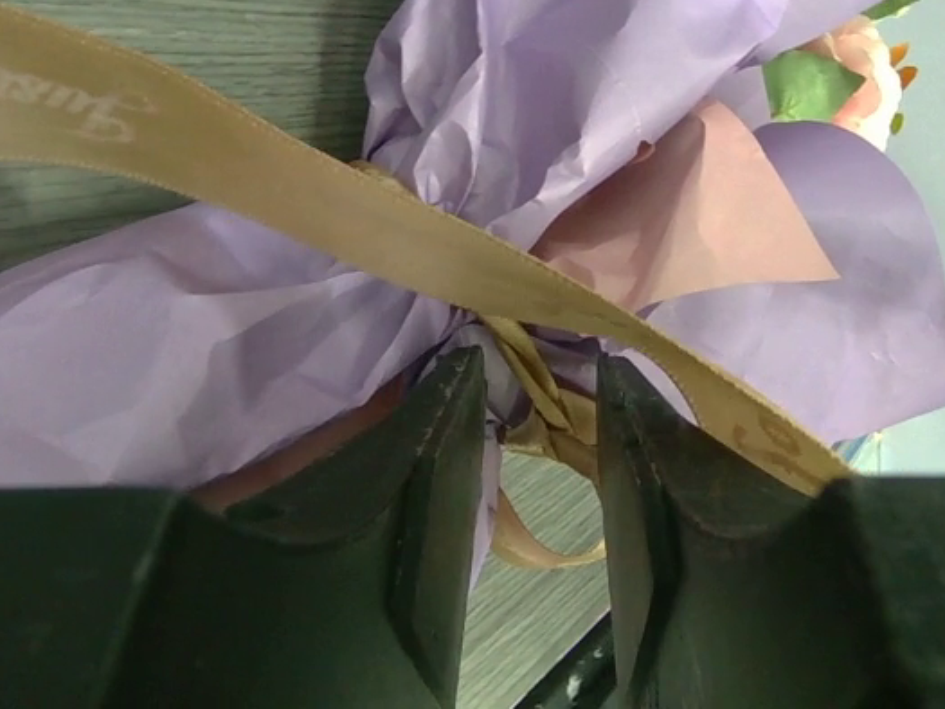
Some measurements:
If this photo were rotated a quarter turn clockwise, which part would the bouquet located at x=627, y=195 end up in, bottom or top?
Bottom
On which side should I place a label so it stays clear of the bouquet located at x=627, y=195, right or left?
Left
